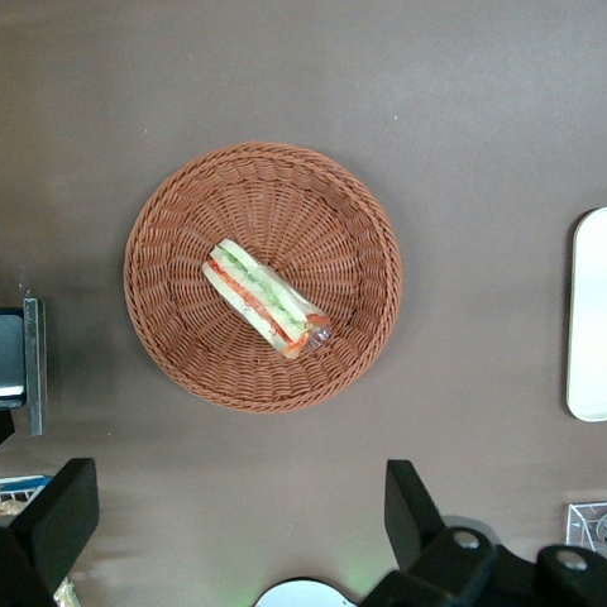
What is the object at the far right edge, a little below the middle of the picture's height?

It is a white, flat object with rounded corners, only partly in view.

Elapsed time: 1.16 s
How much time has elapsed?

1.16 s

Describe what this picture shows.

A wrapped sandwich sits in a round woven basket on a grey surface, with dark gripper parts at the bottom and a few other objects partly visible around the edges.

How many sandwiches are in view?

There is one sandwich.

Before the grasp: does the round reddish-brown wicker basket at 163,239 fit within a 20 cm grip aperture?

no

